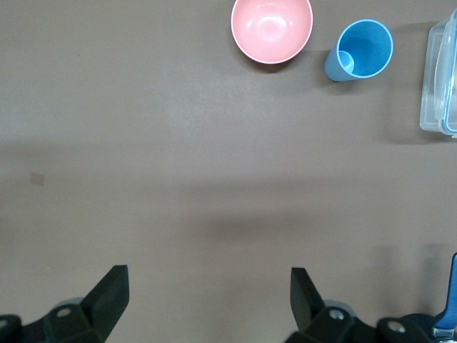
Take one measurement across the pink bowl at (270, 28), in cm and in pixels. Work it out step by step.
True size ≈ 13.3 cm
Edge pixels: (232, 31), (310, 31)
Size in pixels = 310 − 232 = 78 px
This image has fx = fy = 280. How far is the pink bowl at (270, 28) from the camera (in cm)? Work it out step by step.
Distance from the camera = focal length × true size / size in pixels = 280 × 13.3 / 78 = 47.7 cm
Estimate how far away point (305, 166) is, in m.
0.539
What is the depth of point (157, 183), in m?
0.552
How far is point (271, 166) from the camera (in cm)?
54.1
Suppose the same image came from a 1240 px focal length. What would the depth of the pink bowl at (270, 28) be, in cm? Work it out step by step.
Distance from the camera = focal length × true size / size in pixels = 1240 × 13.3 / 78 = 211.4 cm
